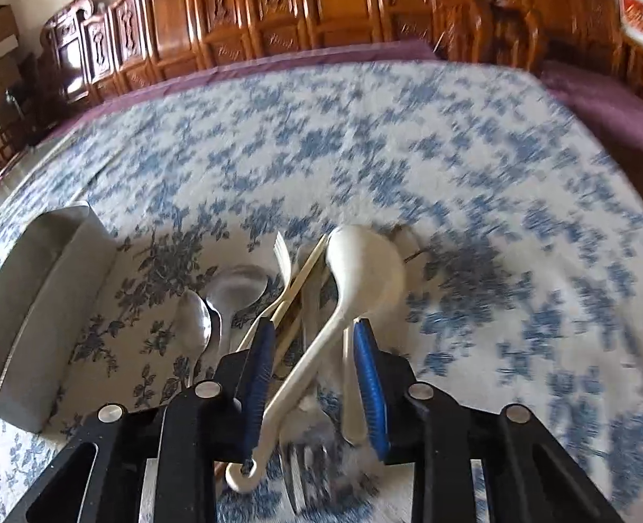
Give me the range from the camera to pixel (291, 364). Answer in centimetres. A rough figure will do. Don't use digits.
eighteen centimetres
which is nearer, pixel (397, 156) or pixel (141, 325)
pixel (141, 325)
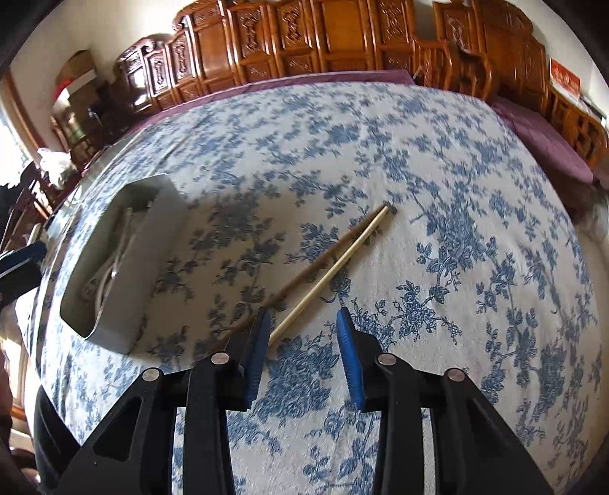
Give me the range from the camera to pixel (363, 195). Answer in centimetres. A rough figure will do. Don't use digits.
twenty-three centimetres
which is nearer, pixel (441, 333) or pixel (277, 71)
pixel (441, 333)
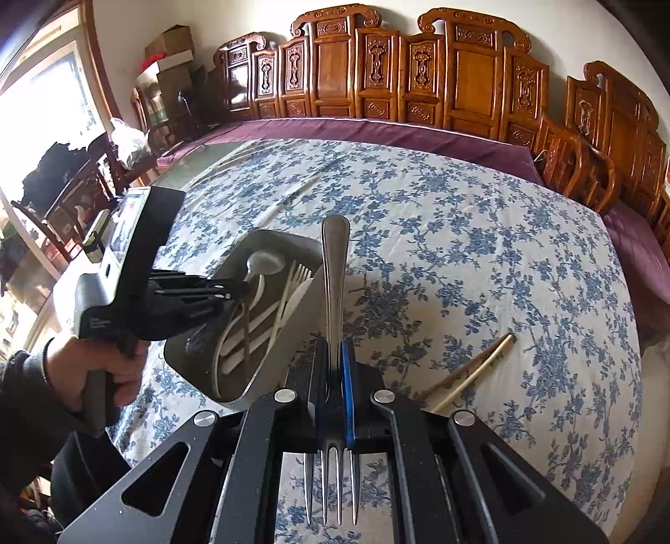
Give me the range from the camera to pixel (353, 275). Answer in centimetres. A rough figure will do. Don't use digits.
thirty-three centimetres
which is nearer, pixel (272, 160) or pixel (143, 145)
pixel (272, 160)
